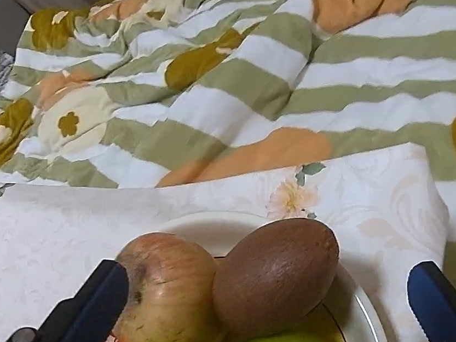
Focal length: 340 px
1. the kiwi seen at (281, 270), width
4.2 centimeters
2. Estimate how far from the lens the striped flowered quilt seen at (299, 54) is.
57.1 centimeters
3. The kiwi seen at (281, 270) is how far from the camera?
12.6 centimeters
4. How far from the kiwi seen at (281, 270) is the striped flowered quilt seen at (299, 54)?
51.1 centimeters
